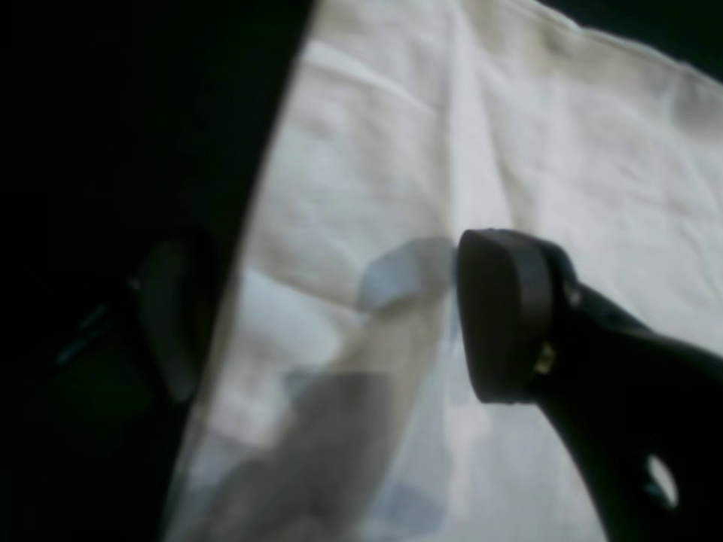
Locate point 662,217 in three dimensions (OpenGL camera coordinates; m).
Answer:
(0.097, 0.017, -0.136)

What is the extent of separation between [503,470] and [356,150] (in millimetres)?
107

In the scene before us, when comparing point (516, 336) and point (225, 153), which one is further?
point (225, 153)

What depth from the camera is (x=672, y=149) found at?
137 mm

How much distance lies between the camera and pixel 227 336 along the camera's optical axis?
0.116 metres

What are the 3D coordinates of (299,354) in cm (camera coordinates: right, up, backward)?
(-1.8, -2.5, -11.8)

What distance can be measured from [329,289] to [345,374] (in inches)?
1.01

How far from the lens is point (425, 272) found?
0.125 m

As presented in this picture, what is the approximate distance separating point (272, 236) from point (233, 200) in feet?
0.050

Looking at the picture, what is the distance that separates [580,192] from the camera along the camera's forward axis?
13.2cm

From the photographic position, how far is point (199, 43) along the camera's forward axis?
0.384ft

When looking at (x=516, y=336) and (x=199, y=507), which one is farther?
(x=199, y=507)

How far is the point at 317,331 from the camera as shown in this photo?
0.392 feet

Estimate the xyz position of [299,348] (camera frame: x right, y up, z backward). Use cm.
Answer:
(-1.8, -2.3, -11.9)

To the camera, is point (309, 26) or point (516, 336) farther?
point (309, 26)

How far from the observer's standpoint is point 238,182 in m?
0.118

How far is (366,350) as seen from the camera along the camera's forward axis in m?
0.122

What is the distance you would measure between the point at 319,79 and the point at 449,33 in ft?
0.140

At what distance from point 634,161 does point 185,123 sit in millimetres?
140

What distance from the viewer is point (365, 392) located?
0.121 meters

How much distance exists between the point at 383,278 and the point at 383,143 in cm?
4.1
